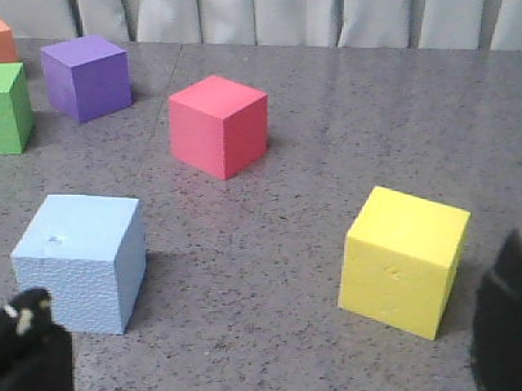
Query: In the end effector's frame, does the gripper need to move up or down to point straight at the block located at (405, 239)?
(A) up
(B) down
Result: (B) down
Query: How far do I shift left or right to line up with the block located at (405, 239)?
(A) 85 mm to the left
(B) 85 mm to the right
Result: (B) 85 mm to the right
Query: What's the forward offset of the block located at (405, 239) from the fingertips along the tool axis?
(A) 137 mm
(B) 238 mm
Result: (B) 238 mm
